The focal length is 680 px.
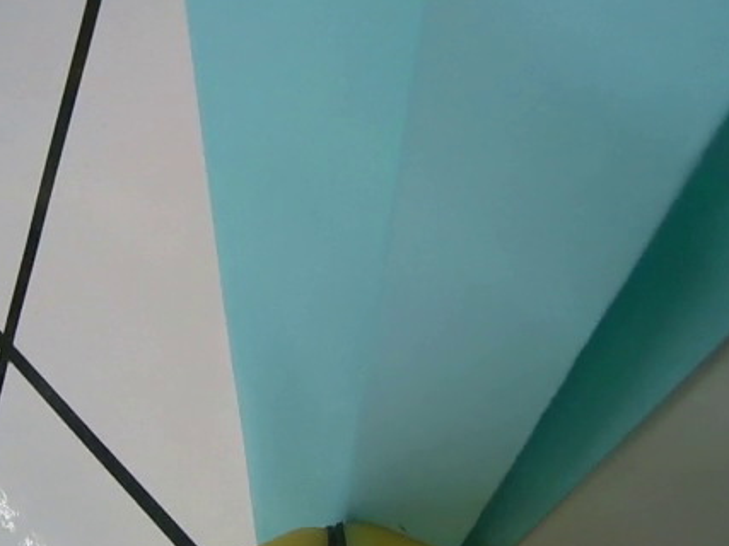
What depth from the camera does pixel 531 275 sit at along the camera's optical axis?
7.5cm

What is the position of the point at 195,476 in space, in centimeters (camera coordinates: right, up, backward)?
(-2.8, -3.4, -10.9)

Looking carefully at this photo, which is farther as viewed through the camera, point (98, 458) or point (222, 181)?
point (98, 458)

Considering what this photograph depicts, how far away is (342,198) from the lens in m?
0.089

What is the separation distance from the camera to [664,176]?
67 mm

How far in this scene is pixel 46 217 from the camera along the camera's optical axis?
0.126 m

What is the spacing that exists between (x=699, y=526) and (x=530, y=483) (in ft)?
0.057

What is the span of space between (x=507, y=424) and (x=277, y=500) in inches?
1.56

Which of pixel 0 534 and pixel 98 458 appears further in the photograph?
pixel 0 534

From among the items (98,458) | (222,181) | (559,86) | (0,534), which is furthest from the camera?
(0,534)

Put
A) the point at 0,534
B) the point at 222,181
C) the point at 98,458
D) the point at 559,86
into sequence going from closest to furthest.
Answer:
the point at 559,86 → the point at 222,181 → the point at 98,458 → the point at 0,534

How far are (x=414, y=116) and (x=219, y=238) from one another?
0.037 m

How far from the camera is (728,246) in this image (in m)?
0.066

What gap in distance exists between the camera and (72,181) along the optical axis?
121mm

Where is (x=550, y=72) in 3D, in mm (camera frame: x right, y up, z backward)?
(19, 21, -72)

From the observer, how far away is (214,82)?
101 mm

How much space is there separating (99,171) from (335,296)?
0.054 meters

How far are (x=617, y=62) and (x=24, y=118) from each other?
10.8 centimetres

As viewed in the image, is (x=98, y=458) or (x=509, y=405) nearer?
(x=509, y=405)

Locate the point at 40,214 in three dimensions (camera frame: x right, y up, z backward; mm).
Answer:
(-63, 11, -127)

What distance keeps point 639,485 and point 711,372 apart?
14 millimetres

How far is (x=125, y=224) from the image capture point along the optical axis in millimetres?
114

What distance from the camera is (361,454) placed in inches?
3.51
